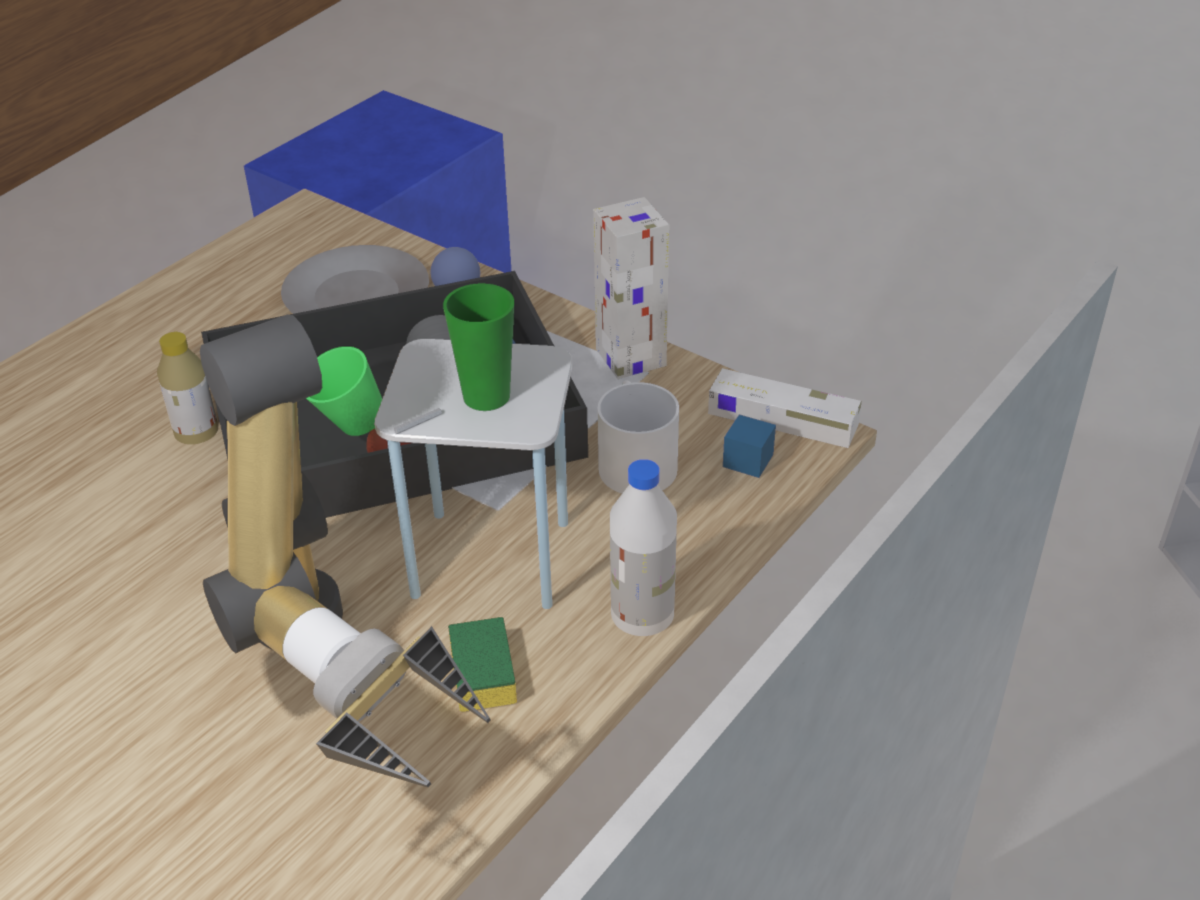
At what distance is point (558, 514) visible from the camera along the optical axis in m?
1.561

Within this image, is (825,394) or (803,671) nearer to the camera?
(803,671)

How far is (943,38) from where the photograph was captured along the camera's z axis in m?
4.401

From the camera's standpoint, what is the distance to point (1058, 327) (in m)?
1.317

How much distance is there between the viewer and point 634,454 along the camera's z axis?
1568 millimetres

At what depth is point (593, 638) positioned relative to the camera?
4.741 ft

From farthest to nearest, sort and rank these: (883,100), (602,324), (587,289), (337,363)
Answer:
(883,100) → (587,289) → (602,324) → (337,363)

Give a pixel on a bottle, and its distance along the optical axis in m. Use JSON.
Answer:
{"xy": [185, 391], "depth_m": 1.637}

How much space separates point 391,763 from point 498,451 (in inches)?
21.57

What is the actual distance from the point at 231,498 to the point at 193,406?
1.556 ft

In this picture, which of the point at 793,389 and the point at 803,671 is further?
the point at 793,389

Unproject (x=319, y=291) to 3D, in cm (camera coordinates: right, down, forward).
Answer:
(-38.1, -21.5, 192.4)

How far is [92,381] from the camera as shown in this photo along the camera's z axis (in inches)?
70.26

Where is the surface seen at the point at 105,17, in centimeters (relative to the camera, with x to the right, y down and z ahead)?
(-134.8, -117.9, 385.8)

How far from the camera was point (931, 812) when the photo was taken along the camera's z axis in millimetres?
1722

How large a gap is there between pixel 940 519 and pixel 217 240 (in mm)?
1227

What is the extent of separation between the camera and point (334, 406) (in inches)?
61.37

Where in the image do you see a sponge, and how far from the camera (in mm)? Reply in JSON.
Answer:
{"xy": [484, 661], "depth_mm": 1378}

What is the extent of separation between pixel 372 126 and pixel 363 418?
1.622 metres
